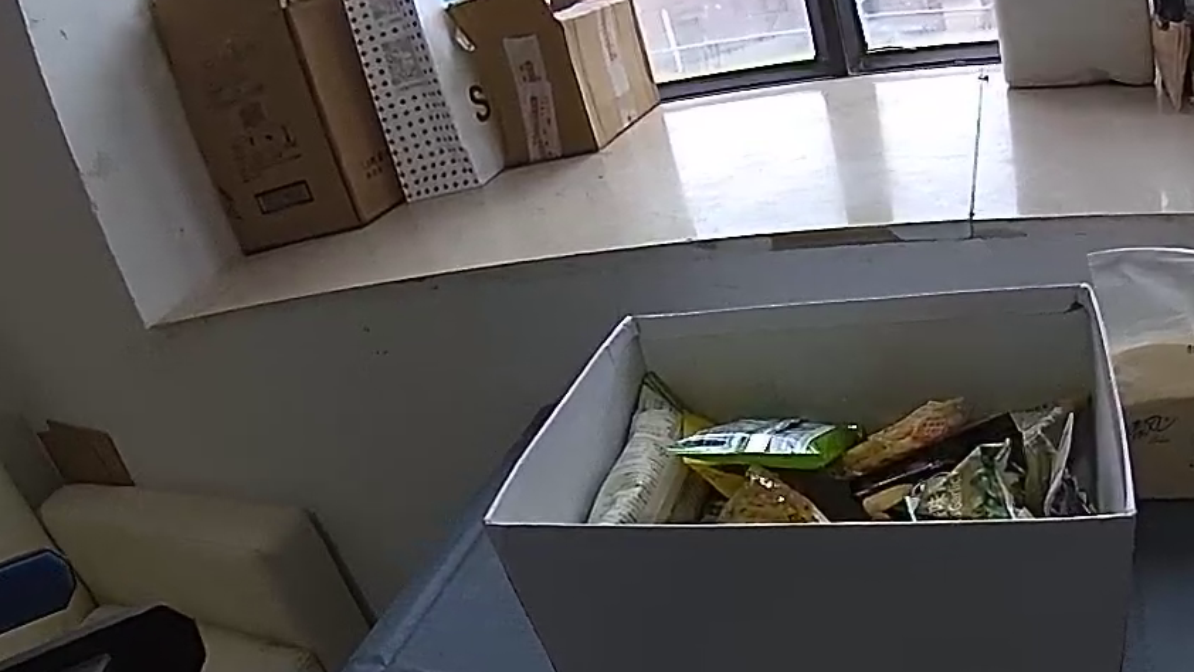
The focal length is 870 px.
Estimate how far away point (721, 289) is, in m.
0.635
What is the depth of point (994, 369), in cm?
49.7
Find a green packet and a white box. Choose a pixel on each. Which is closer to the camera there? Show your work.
Green packet: at (742, 441), depth ≈ 44.1 cm
White box: at (845, 614), depth ≈ 36.7 cm
Compare the depths: 36.7 < 44.1
Answer: white box
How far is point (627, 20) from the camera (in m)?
1.016
